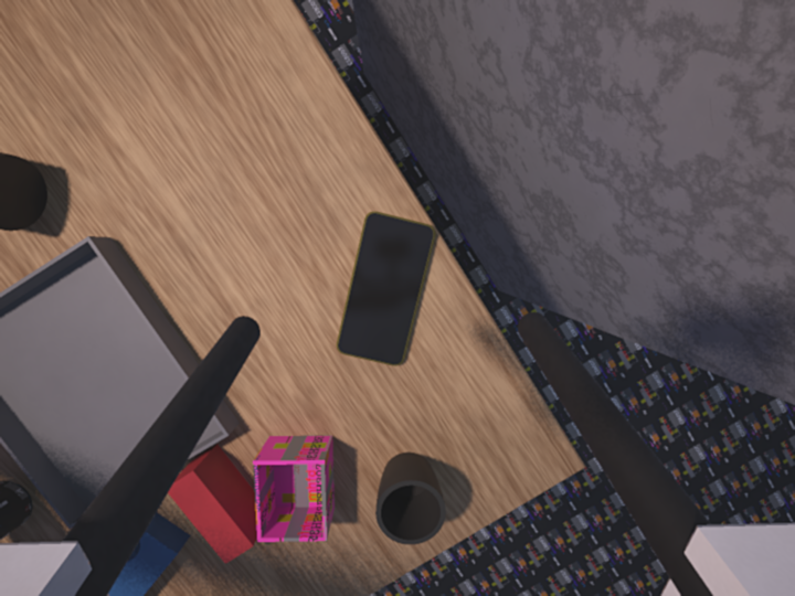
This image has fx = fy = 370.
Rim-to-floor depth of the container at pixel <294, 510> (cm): 4.3 cm
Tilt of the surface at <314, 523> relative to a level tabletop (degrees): 90°
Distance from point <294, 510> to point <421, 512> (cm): 13.4 cm
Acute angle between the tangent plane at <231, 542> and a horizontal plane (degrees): 0°
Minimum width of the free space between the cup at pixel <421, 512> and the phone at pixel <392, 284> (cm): 9.4 cm
